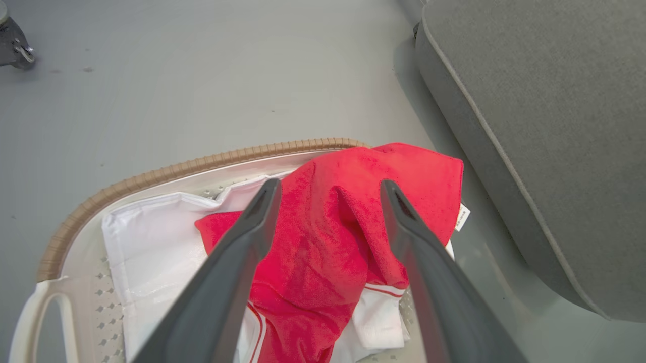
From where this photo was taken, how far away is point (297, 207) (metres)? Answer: 0.230 metres
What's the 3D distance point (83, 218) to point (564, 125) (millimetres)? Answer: 478 millimetres
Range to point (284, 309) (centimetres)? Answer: 25.2 centimetres
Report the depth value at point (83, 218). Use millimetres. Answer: 165 millimetres
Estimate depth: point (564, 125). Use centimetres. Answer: 28.3 centimetres
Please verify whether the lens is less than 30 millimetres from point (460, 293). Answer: No
